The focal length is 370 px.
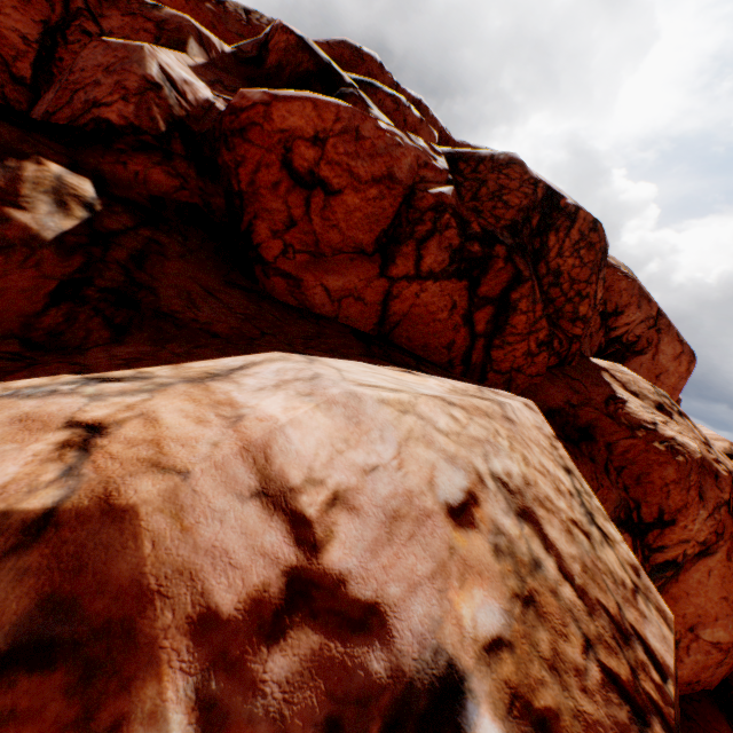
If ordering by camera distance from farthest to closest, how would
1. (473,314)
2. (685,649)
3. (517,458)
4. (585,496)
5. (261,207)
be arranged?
(685,649)
(473,314)
(261,207)
(585,496)
(517,458)

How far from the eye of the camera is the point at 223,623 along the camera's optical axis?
86.4 inches

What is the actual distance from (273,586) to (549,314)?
14.2 m

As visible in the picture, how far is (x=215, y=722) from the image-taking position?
1.91 m

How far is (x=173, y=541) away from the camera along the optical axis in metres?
2.31

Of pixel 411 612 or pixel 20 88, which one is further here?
pixel 20 88

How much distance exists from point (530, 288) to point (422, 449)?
9.46 m

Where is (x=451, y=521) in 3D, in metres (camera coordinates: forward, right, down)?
(3.57, 0.83, 1.51)

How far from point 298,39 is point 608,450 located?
22595mm

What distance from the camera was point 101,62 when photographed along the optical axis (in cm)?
1107

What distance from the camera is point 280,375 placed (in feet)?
15.7

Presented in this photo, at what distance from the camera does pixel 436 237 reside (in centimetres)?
1091

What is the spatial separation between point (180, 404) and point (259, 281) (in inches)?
285

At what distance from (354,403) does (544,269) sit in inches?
482

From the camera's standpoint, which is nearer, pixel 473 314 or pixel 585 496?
pixel 585 496

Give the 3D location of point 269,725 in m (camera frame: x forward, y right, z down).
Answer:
(2.01, -0.53, 1.97)

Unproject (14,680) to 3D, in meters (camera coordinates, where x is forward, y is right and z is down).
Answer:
(1.82, -1.75, 1.56)

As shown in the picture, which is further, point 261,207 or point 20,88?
point 20,88

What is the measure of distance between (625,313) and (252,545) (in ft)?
93.1

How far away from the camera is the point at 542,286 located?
1379cm

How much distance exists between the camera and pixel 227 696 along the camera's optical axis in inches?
78.5

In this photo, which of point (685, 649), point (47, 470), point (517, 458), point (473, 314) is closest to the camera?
point (47, 470)

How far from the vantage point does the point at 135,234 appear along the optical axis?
878 cm
